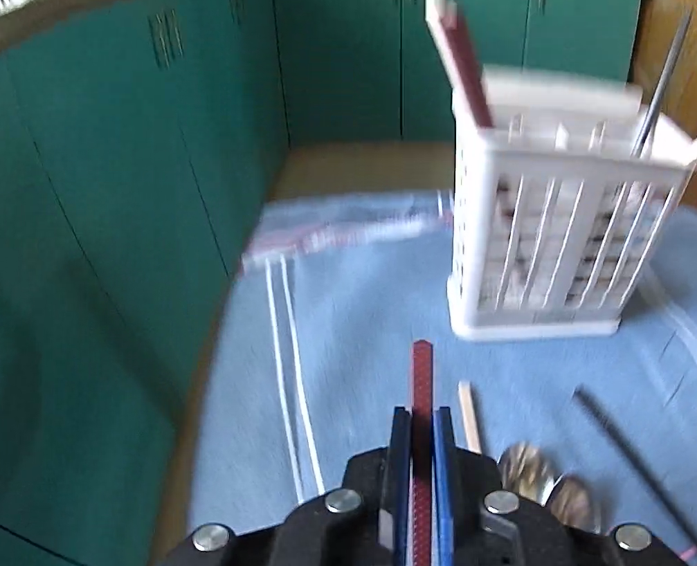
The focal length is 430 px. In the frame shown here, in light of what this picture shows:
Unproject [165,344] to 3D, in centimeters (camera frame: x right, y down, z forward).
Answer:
(-34.7, 10.8, 74.1)

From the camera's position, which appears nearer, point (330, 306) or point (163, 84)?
point (330, 306)

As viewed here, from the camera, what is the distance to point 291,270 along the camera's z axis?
1.200 feet

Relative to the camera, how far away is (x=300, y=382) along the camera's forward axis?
0.287 meters

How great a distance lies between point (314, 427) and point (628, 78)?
1689 millimetres

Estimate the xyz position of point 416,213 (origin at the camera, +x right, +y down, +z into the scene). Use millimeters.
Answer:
(65, -69, 410)

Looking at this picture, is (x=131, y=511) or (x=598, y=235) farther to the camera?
(x=131, y=511)

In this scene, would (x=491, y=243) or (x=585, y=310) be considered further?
(x=585, y=310)

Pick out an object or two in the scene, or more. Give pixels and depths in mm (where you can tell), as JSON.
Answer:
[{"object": "blue striped cloth", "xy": [351, 315], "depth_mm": 324}, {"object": "red textured chopstick", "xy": [422, 371]}]

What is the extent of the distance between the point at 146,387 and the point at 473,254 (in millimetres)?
629

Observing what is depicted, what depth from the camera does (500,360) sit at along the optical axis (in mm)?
285

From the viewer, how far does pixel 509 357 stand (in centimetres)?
28.6

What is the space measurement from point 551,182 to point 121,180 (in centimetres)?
63.0

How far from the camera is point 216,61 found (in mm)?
894

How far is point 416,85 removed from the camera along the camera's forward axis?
1.385m

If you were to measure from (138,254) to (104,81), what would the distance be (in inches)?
11.54

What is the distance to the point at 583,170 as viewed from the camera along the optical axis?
7.65 inches

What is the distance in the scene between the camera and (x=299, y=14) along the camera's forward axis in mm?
1232
